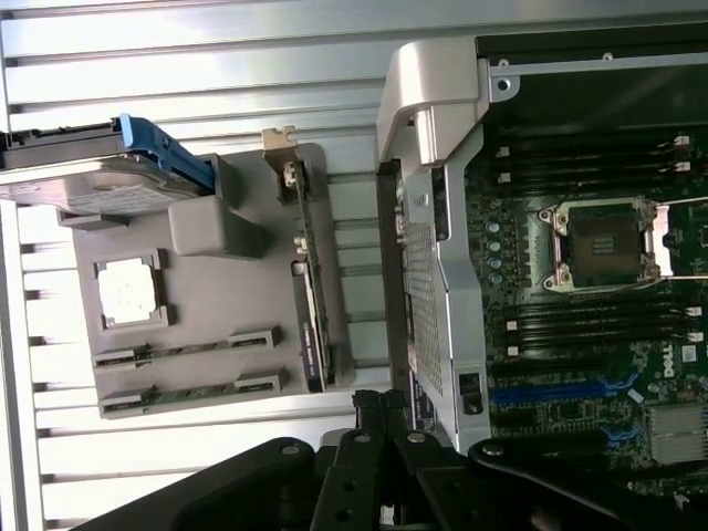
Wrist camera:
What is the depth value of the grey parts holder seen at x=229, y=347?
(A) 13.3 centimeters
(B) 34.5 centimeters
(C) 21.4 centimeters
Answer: (B) 34.5 centimeters
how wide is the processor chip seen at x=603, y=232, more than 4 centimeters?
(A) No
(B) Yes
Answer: (B) Yes
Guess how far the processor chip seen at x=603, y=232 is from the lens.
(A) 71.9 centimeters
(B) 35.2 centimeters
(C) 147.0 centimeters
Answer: (B) 35.2 centimeters
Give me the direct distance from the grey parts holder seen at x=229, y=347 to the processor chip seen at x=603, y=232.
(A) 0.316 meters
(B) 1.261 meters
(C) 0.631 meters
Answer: (A) 0.316 meters
